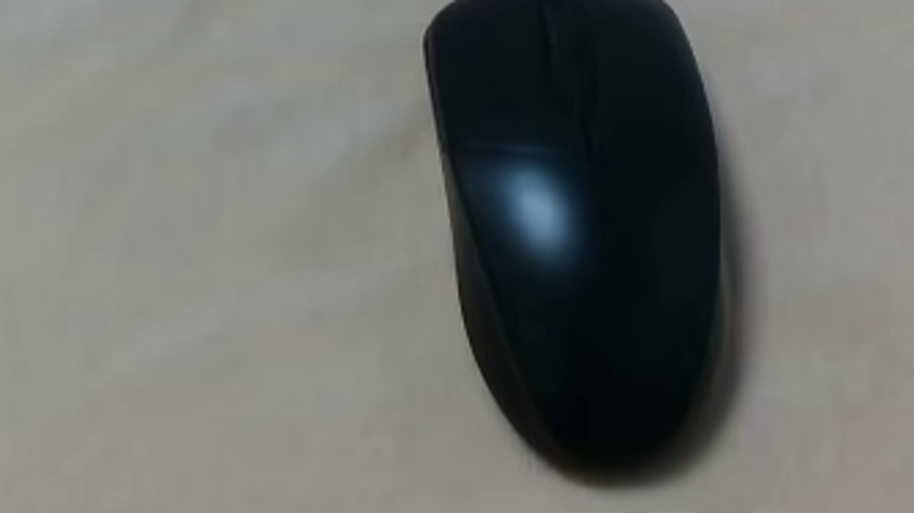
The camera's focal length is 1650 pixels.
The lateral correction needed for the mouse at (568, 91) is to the right.
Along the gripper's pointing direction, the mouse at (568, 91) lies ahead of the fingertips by 21 cm.
